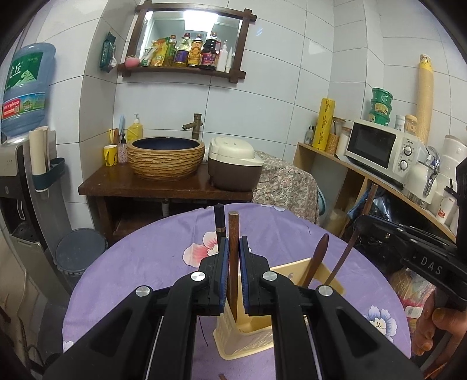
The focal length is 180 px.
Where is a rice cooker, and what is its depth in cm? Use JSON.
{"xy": [234, 167], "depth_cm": 66.9}
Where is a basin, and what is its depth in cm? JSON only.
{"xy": [159, 158], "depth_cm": 64.0}
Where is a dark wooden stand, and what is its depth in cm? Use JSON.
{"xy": [135, 207], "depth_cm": 96.5}
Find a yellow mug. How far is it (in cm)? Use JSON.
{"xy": [111, 150], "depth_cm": 77.3}
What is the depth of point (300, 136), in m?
1.216
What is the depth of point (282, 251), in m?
0.440
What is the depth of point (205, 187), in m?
0.735
